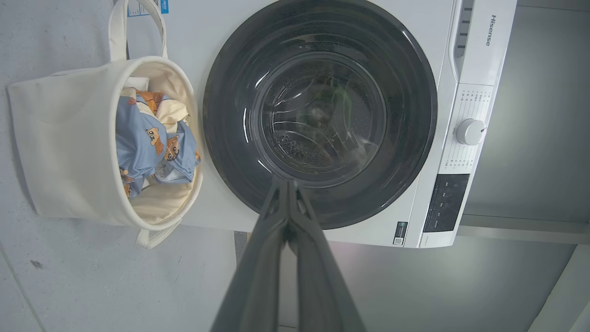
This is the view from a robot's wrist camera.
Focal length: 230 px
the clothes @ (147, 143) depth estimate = 34.7cm.
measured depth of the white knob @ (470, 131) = 45.4cm.
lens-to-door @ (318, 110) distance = 51.7cm.
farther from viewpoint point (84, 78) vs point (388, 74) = Point (388, 74).
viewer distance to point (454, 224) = 54.4cm.
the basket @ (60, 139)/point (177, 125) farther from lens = Point (177, 125).
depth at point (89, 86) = 30.2cm.
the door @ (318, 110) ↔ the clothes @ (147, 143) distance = 34.0cm.
